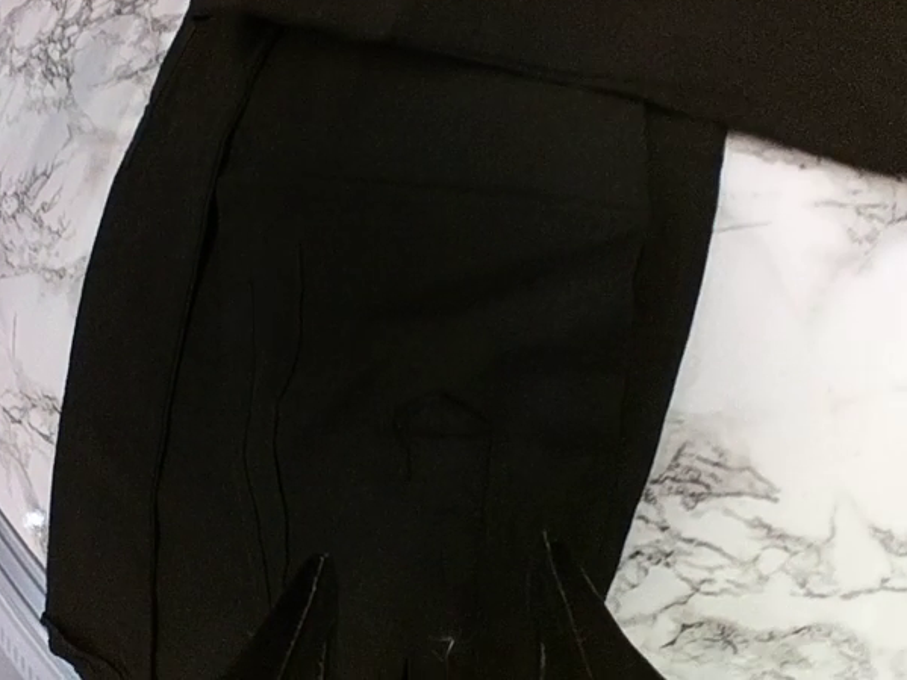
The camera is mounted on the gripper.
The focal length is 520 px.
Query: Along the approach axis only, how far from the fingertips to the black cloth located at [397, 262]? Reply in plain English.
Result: For the fingertips to be even with the black cloth located at [397, 262], the arm must advance 10.3 centimeters.
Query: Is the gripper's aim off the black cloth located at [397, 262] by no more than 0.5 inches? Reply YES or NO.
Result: NO
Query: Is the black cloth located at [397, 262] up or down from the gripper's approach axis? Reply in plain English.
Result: To aim directly at the black cloth located at [397, 262], the end effector must shift, in its own frame, up.
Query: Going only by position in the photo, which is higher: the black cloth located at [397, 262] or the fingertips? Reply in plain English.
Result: The black cloth located at [397, 262] is higher in the photo.
